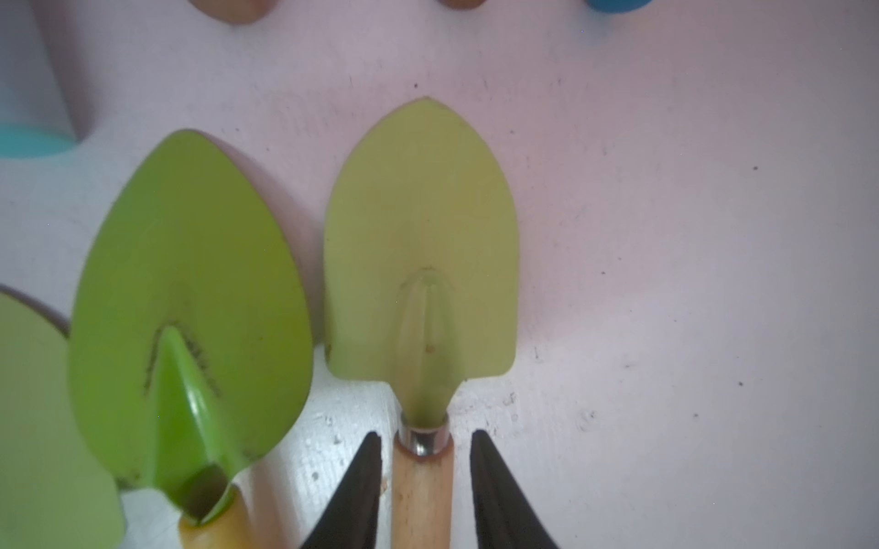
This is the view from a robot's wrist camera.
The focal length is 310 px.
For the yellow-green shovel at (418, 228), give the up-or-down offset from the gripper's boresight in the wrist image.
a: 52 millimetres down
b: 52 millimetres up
b

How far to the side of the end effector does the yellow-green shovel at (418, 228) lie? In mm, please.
3 millimetres to the left

